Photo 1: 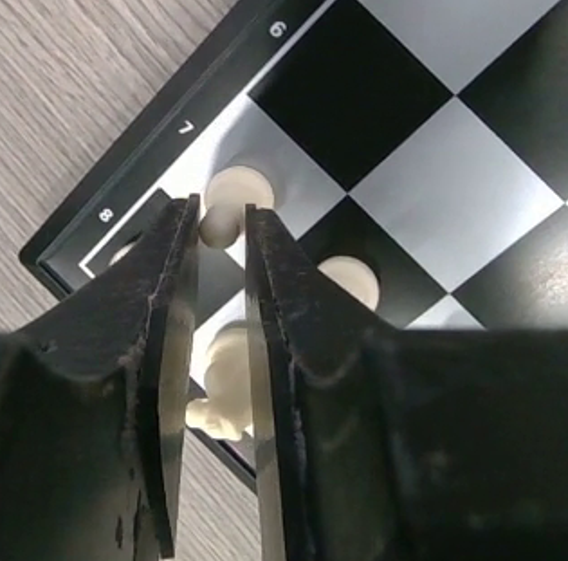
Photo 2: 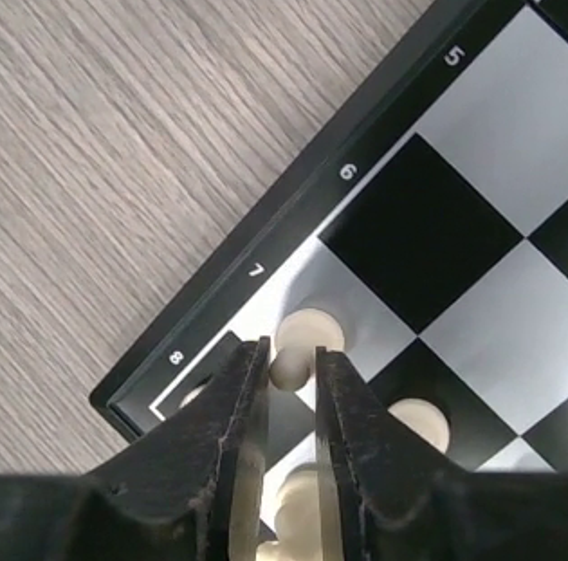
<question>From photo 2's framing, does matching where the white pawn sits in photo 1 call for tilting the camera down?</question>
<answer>yes</answer>
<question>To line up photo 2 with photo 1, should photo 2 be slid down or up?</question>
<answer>up</answer>
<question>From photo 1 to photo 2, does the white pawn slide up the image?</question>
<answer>no</answer>
